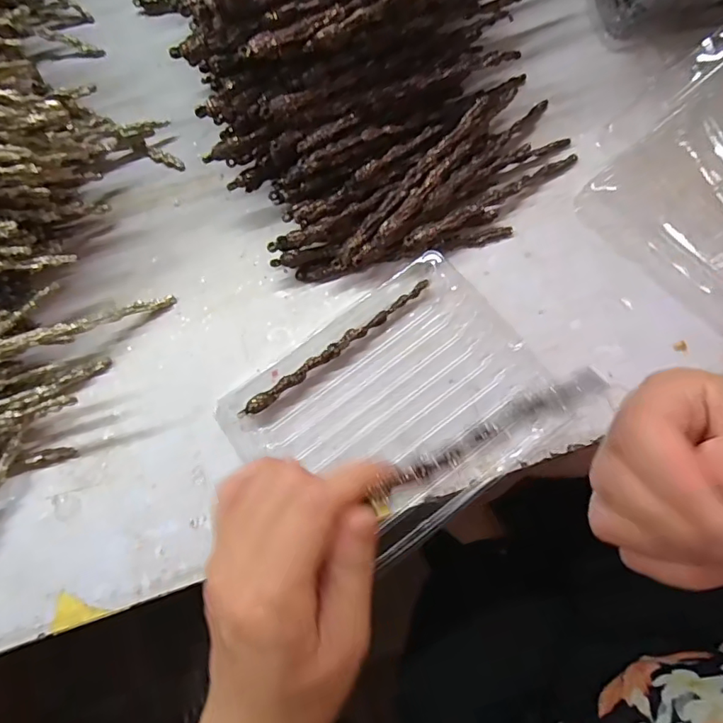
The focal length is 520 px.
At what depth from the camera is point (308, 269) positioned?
367 mm

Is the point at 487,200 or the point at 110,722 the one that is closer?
the point at 487,200

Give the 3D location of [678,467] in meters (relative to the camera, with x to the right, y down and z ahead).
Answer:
(0.102, 0.034, 0.171)

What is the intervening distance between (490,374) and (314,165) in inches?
6.96

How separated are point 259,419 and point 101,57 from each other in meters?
0.35

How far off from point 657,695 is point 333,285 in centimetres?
30.4

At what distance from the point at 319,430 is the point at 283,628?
0.523 ft

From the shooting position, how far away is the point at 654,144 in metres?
0.38

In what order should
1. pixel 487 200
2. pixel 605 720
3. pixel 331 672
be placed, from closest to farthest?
pixel 331 672
pixel 605 720
pixel 487 200

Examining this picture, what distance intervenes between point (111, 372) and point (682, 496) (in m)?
0.34

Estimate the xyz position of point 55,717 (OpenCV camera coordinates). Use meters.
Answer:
(-0.417, 0.485, 0.707)

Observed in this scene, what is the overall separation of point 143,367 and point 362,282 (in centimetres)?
16.4

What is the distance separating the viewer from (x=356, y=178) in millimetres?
347

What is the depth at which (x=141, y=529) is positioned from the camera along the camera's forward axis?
1.071ft

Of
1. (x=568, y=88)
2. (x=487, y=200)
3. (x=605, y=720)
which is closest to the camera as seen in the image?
(x=605, y=720)

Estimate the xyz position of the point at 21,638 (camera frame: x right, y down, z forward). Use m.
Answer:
(-0.205, 0.167, 0.312)

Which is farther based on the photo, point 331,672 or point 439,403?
point 439,403

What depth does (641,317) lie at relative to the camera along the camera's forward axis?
1.162 ft

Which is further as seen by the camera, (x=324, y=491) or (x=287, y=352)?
(x=287, y=352)

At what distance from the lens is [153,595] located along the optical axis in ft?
1.04

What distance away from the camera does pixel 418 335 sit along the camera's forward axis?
36.0 centimetres

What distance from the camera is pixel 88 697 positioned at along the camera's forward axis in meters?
0.77

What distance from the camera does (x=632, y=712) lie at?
0.940 ft
